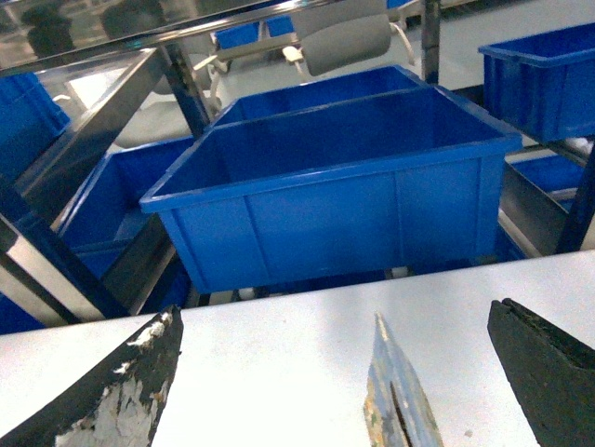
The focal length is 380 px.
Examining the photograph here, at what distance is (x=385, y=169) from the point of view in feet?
1.43

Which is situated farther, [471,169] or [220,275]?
[220,275]

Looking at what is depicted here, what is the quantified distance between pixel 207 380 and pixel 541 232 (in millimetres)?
485

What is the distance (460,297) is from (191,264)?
0.35 meters

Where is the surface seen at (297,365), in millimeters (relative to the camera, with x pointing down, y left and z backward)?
(141, 12, -402)

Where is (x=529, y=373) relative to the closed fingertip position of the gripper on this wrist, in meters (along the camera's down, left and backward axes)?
(0.010, -0.043, 0.012)

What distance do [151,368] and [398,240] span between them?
0.45m

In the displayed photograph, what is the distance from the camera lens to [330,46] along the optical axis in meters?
1.45

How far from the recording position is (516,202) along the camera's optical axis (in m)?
0.60

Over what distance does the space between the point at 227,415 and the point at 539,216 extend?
19.11 inches

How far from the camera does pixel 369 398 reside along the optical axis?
31.4 centimetres

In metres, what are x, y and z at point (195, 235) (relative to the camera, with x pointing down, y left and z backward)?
(0.002, 0.153, -0.509)

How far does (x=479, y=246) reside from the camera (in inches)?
19.91

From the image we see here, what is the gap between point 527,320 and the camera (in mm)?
89

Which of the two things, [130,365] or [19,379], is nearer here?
[130,365]

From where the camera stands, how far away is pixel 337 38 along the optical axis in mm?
1438

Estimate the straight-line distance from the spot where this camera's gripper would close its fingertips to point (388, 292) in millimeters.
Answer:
353

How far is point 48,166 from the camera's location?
547mm

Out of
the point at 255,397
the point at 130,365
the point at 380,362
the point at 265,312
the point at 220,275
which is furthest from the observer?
the point at 220,275

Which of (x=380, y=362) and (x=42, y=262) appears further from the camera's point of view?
(x=42, y=262)

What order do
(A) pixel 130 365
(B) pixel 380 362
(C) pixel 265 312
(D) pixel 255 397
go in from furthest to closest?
(C) pixel 265 312
(D) pixel 255 397
(B) pixel 380 362
(A) pixel 130 365

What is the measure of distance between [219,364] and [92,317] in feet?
0.73

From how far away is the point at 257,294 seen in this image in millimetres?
570

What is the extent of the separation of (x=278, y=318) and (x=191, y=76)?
0.76 meters

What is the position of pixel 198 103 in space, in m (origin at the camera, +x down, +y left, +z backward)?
(-0.346, 0.295, -1.001)

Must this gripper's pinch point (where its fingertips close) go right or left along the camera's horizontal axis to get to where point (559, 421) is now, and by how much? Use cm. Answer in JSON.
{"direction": "right", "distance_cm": 4.5}

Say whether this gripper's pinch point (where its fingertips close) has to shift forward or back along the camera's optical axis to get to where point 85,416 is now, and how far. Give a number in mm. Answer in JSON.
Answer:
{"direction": "back", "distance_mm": 37}
